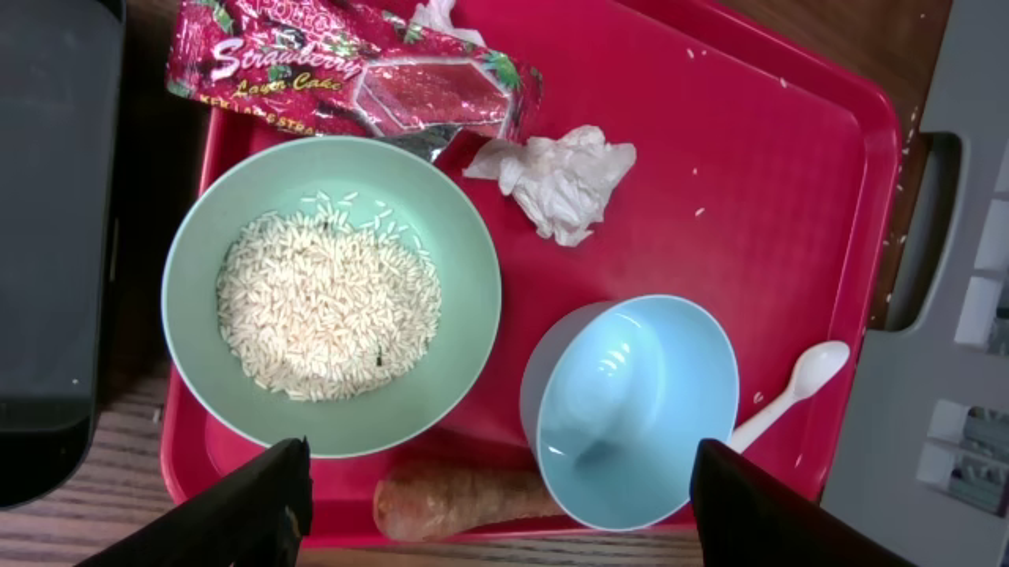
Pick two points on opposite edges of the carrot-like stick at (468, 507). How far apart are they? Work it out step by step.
True size ≈ 2.7 cm
Endpoints: (468, 468), (468, 529)
Size in the image = 529 - 468 = 61 px
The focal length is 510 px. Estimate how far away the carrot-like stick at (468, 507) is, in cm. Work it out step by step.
Distance = focal length * true size / size in the image = 510 * 2.7 / 61 = 22.6 cm
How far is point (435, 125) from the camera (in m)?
0.20
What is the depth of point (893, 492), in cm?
35.0
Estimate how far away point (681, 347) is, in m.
0.29
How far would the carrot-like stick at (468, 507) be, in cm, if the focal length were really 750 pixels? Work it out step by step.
Distance = focal length * true size / size in the image = 750 * 2.7 / 61 = 33.2 cm
